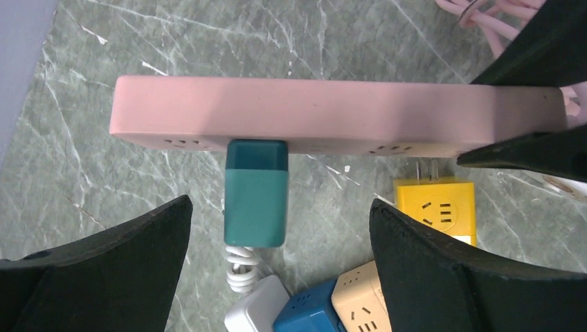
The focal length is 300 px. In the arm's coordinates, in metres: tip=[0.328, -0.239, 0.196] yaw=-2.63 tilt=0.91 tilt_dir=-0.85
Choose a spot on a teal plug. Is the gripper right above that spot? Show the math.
Teal plug: pixel (257, 174)
Going straight down, the gripper lands at: (280, 202)
Offset right in the picture ≈ 0.002 m
Offset up in the picture ≈ 0.015 m
Picture right, in the arm's axes = (cos(yaw), sin(yaw)) = (cos(-2.63), sin(-2.63)) = (-0.872, -0.490)
Picture up, in the arm's axes = (-sin(yaw), cos(yaw)) = (0.490, -0.872)
Move = offset right × picture right + offset up × picture up = 0.002 × (-0.872, -0.490) + 0.015 × (0.490, -0.872) = (0.006, -0.014) m
Goal = tip + move = (0.328, -0.239) + (0.006, -0.014) = (0.334, -0.253) m
Distance to move = √(0.006² + (-0.014)²) = 0.015 m
Lined up (within 0.02 m)? 0.015 < 0.02, so yes
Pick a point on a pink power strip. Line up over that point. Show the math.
Pink power strip: pixel (333, 117)
Going straight down, the gripper lands at: (280, 202)
Offset right in the picture ≈ 0.029 m
Offset up in the picture ≈ 0.039 m
Picture right, in the arm's axes = (cos(yaw), sin(yaw)) = (cos(-2.63), sin(-2.63)) = (-0.872, -0.490)
Picture up, in the arm's axes = (-sin(yaw), cos(yaw)) = (0.490, -0.872)
Move = offset right × picture right + offset up × picture up = 0.029 × (-0.872, -0.490) + 0.039 × (0.490, -0.872) = (-0.006, -0.048) m
Goal = tip + move = (0.328, -0.239) + (-0.006, -0.048) = (0.322, -0.287) m
Distance to move = √((-0.006)² + (-0.048)²) = 0.048 m
Lined up to begin with (within 0.02 m)? 0.048 ≥ 0.02, so no
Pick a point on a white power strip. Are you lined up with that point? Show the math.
White power strip: pixel (251, 316)
Going straight down, the gripper lands at: (280, 202)
Offset right in the picture ≈ -0.060 m
Offset up in the picture ≈ -0.120 m
Picture right, in the arm's axes = (cos(yaw), sin(yaw)) = (cos(-2.63), sin(-2.63)) = (-0.872, -0.490)
Picture up, in the arm's axes = (-sin(yaw), cos(yaw)) = (0.490, -0.872)
Move = offset right × picture right + offset up × picture up = -0.060 × (-0.872, -0.490) + (-0.120) × (0.490, -0.872) = (-0.006, 0.134) m
Goal = tip + move = (0.328, -0.239) + (-0.006, 0.134) = (0.322, -0.105) m
Distance to move = √((-0.006)² + 0.134²) = 0.134 m
Lined up (within 0.02 m)? 0.134 ≥ 0.02, so no
